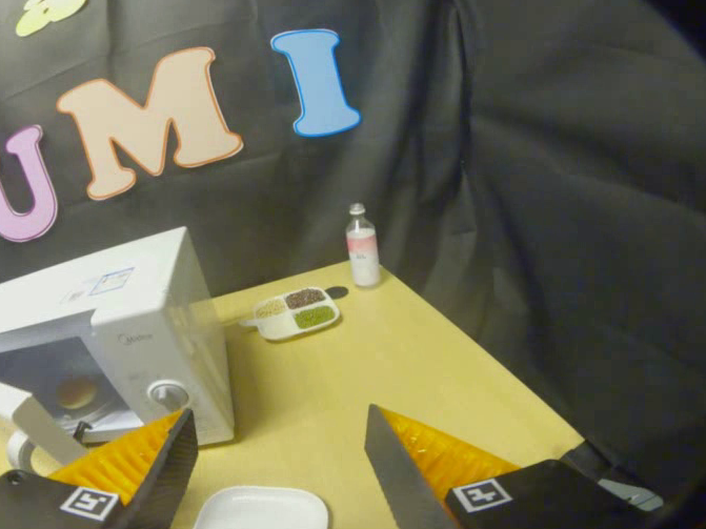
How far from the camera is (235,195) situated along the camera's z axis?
671 mm

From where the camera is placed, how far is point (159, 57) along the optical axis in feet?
1.59

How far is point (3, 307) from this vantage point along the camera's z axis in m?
0.27

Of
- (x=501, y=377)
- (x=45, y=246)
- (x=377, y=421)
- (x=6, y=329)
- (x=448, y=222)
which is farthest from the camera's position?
(x=448, y=222)

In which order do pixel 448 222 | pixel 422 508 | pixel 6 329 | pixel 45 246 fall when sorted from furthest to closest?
pixel 448 222 → pixel 45 246 → pixel 6 329 → pixel 422 508

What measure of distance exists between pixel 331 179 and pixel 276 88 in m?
0.26

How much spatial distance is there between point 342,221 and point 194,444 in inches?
27.34

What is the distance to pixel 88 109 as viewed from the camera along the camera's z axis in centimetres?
46.8

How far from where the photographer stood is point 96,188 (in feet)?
1.78

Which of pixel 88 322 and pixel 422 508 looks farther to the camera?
pixel 88 322

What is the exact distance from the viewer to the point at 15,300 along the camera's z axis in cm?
29.0

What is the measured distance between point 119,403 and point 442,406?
0.45 meters

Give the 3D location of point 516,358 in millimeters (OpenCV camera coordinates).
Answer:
(514, 307, 905)

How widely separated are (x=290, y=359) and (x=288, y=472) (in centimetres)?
22.7

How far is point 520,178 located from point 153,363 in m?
0.83

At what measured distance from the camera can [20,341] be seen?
0.22 metres

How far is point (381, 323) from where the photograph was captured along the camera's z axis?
575 millimetres

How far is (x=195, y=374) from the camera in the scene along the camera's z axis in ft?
0.95

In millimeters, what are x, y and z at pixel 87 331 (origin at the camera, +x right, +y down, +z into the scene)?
(-263, 78, 254)

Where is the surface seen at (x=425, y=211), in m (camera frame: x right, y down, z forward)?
(0.193, -0.153, 0.855)

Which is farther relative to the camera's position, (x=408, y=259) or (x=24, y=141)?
(x=408, y=259)

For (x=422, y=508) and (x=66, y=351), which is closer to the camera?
(x=422, y=508)

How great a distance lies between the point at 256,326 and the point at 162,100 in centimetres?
56.2
